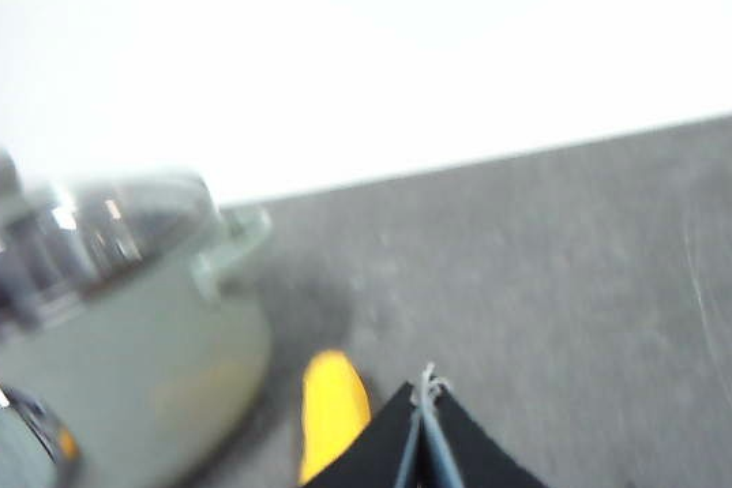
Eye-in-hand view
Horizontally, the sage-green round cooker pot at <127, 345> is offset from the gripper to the left.
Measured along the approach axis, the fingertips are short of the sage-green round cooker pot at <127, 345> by 16.1 cm.
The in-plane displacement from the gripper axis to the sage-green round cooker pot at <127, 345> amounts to 15.0 cm to the left and 7.2 cm down.
